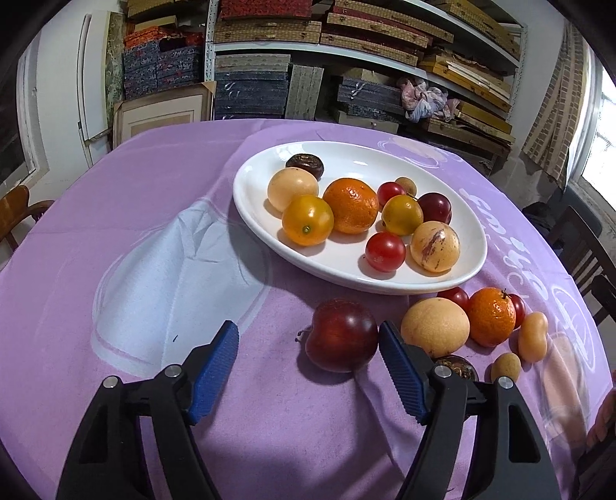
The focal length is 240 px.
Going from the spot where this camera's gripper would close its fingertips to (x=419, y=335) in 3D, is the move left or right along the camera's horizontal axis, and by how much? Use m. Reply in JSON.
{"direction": "right", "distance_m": 0.064}

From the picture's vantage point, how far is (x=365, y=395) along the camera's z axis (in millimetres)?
118

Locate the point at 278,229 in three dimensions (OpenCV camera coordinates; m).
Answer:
(-0.025, -0.027, 0.193)

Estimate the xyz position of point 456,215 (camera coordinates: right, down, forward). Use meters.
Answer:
(0.171, -0.054, 0.234)

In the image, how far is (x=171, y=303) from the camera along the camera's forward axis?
0.14 meters

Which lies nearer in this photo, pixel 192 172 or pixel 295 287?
pixel 295 287

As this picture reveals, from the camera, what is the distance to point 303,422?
10.5 cm

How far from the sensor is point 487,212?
0.32 metres

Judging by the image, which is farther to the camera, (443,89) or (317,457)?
(443,89)

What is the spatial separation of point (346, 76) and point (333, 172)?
115.8 cm

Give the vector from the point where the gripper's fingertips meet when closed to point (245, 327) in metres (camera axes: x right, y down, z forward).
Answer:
(-0.039, 0.006, 0.010)

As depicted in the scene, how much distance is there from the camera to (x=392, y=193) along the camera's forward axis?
225 mm

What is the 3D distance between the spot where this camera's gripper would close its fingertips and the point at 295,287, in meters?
0.04

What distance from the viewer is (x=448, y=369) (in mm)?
71

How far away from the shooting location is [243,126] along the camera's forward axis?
457mm

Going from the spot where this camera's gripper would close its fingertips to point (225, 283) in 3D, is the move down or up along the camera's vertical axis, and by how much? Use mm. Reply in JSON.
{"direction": "up", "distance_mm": 20}

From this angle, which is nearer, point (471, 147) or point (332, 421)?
point (332, 421)

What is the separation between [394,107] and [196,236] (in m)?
1.35

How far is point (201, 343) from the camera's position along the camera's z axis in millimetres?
128

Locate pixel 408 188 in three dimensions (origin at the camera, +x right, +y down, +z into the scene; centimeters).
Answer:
(11.6, -8.7, 25.2)

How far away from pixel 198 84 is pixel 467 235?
1310 millimetres

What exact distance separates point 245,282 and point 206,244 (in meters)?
0.05

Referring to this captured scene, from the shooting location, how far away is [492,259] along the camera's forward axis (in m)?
0.22

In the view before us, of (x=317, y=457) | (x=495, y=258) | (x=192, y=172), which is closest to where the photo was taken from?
(x=317, y=457)

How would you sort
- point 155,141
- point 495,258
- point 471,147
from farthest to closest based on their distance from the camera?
1. point 471,147
2. point 155,141
3. point 495,258

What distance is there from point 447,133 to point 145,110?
168.7 centimetres

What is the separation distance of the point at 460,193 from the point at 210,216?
39.5 cm
